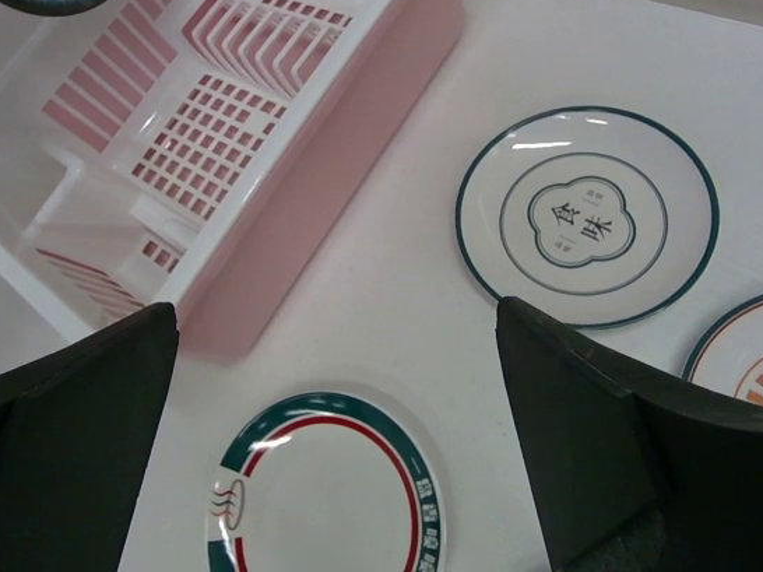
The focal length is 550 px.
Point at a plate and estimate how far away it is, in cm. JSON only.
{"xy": [586, 214], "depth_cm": 41.3}
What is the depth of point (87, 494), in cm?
9.9
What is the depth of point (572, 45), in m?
0.479
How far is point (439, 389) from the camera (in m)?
0.401
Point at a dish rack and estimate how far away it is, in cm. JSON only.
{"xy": [176, 139], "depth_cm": 56.8}
